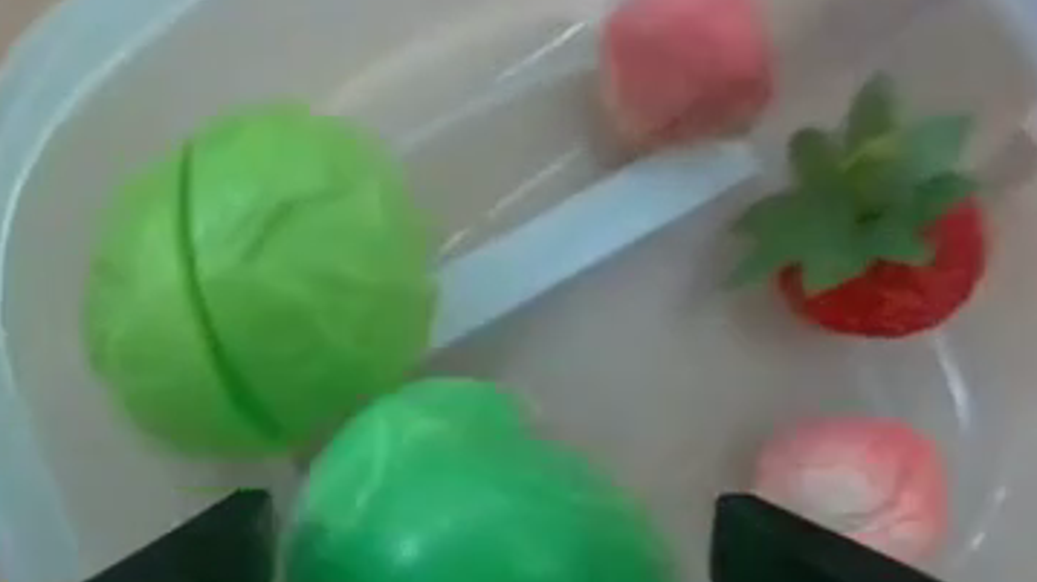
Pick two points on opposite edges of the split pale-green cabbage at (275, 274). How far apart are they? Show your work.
Real size ≈ 5.0 cm
Edge pixels: (111, 394), (401, 183)
Size in pixels = √((401 - 111)² + (394 - 183)²) = 359 px
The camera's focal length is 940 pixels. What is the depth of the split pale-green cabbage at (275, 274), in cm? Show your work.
Depth = focal length × real size / size in pixels = 940 × 5.0 / 359 = 13.1 cm
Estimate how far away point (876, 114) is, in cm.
14.8
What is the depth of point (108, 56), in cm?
16.3
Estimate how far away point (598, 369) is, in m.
0.166
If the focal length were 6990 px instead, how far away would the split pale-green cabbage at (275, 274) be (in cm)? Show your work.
Depth = focal length × real size / size in pixels = 6990 × 5.0 / 359 = 97.4 cm
